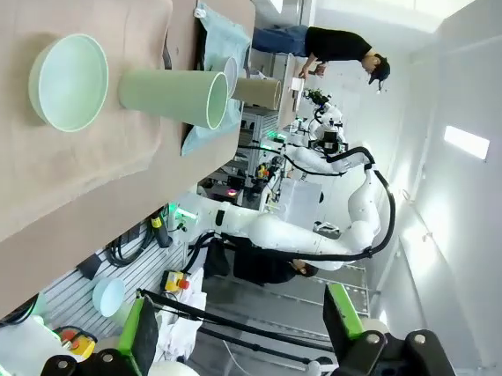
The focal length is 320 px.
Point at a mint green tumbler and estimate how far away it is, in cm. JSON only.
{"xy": [190, 97], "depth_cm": 44.2}
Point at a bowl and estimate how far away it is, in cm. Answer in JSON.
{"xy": [69, 70], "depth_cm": 34.9}
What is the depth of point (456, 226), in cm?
220.3
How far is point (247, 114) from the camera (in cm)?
254.4
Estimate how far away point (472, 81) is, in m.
2.160
